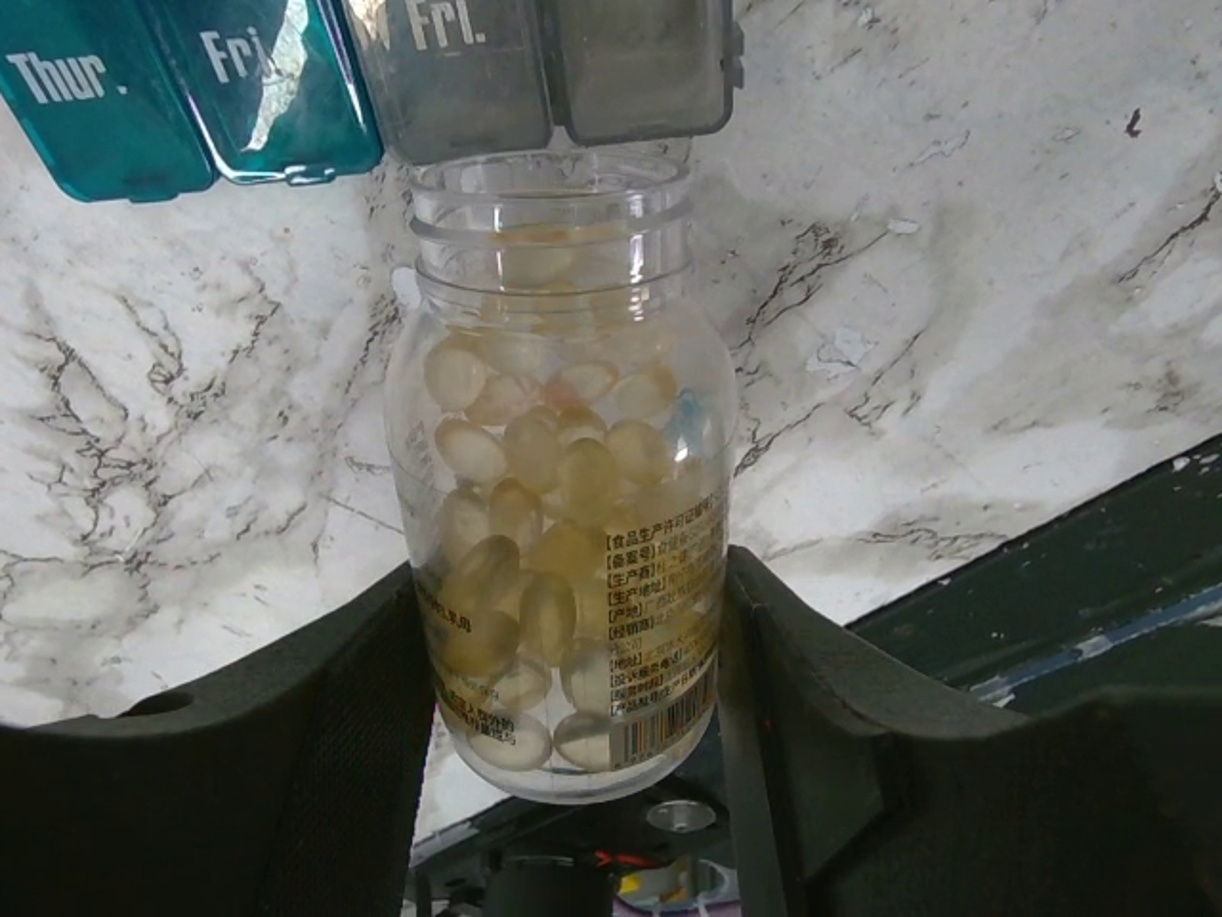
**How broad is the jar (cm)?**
It measures about 4.8 centimetres.

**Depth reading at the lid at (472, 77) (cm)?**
The camera is 11.3 centimetres from the lid at (472, 77).

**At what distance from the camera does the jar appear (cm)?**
It's about 9.4 centimetres away.

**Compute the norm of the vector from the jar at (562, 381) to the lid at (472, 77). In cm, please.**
5.4 centimetres or so.

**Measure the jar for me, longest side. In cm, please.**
Around 9.7 centimetres long.

